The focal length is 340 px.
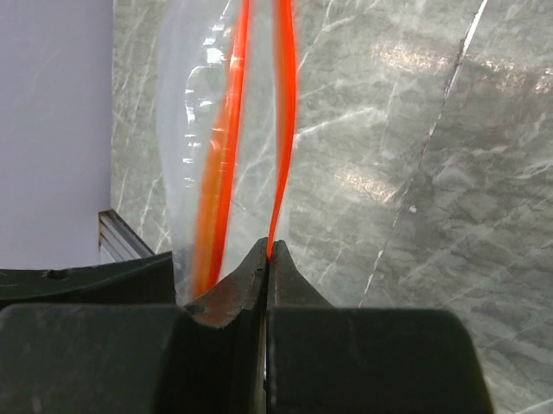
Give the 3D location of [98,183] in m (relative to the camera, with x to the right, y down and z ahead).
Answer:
(-0.343, -0.041, 0.626)

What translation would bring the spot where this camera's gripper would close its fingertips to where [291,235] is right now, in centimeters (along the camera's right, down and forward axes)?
(1.4, 1.1, 17.8)

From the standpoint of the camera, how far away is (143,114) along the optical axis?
0.484m

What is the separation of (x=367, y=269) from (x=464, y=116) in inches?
5.30

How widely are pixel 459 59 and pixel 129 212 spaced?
53.4 cm

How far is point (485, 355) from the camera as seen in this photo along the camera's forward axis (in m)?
0.225

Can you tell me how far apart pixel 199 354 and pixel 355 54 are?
10.02 inches

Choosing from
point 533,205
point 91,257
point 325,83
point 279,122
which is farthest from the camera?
point 91,257

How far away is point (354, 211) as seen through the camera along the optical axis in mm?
276

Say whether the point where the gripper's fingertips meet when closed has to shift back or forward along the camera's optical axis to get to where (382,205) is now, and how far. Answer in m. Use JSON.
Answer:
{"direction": "forward", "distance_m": 0.108}

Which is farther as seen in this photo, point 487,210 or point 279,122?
point 279,122

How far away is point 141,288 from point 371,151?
0.183 m

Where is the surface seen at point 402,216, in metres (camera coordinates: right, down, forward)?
(0.087, 0.008, 0.249)

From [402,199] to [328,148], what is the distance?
0.074m

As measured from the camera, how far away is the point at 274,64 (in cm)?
30.6

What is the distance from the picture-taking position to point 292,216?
1.057 feet

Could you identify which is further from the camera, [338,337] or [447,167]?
[447,167]

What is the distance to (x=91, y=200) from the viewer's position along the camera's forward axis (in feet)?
2.077

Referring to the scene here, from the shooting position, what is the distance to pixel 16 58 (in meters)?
0.473

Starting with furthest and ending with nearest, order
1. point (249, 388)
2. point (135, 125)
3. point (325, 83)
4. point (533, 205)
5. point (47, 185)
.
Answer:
point (47, 185)
point (135, 125)
point (325, 83)
point (533, 205)
point (249, 388)

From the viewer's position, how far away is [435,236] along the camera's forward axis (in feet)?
0.768

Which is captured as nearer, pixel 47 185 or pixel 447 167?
pixel 447 167

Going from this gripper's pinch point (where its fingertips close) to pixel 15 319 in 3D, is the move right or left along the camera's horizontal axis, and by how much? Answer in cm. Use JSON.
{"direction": "left", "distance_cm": 2.2}

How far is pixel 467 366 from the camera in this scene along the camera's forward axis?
0.031m

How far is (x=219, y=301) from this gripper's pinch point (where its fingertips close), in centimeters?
7.0

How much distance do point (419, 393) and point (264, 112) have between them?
1.030ft

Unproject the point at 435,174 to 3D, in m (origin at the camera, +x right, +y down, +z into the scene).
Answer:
(0.102, -0.021, 0.227)
